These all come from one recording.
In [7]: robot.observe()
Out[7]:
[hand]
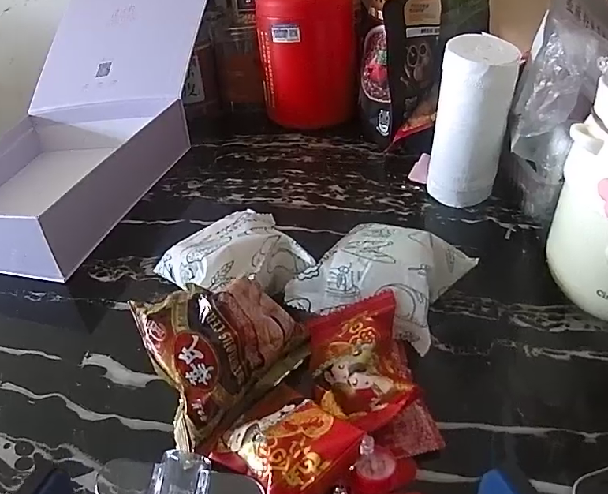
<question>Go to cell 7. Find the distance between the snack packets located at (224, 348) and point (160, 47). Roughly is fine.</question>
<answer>about 41 cm</answer>
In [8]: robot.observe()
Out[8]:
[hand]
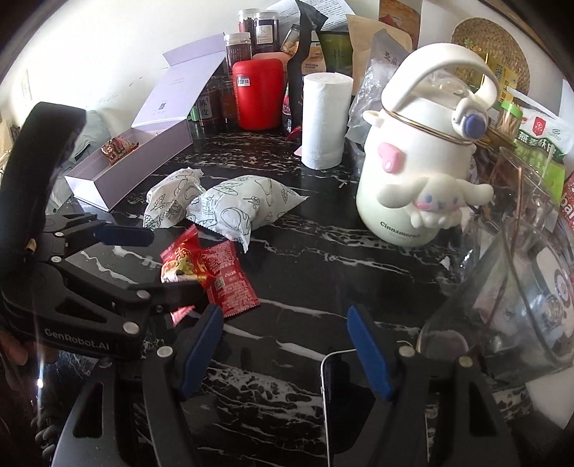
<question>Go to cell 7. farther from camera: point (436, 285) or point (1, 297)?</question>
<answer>point (1, 297)</answer>
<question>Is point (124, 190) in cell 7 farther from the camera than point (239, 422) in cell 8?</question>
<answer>yes</answer>
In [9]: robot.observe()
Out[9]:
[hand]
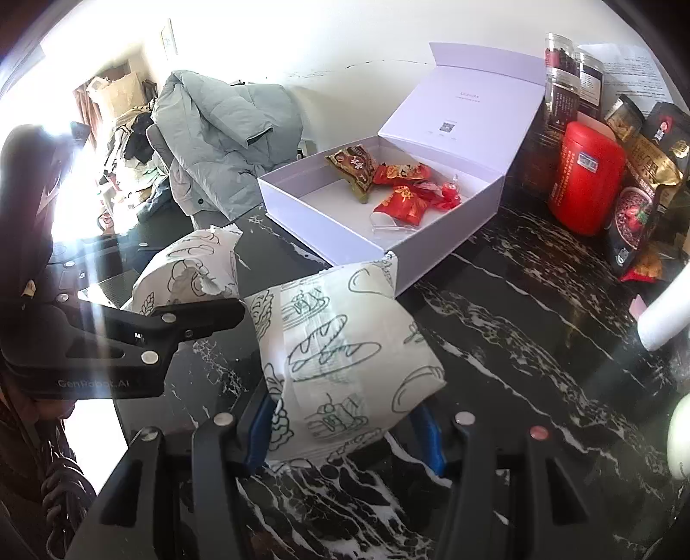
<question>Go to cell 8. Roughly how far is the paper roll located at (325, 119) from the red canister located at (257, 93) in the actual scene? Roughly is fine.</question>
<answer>about 21 cm</answer>
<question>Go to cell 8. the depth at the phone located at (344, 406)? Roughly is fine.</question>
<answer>about 11 cm</answer>
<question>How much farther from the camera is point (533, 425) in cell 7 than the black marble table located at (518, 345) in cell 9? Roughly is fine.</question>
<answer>4 cm</answer>
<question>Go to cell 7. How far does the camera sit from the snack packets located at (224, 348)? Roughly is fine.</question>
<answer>about 21 cm</answer>
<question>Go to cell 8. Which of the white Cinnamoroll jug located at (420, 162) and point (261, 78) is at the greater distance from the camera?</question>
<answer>point (261, 78)</answer>
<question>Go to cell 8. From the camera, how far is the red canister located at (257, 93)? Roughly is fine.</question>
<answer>about 35 cm</answer>
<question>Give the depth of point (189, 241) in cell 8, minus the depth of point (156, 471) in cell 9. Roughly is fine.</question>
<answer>13 cm</answer>
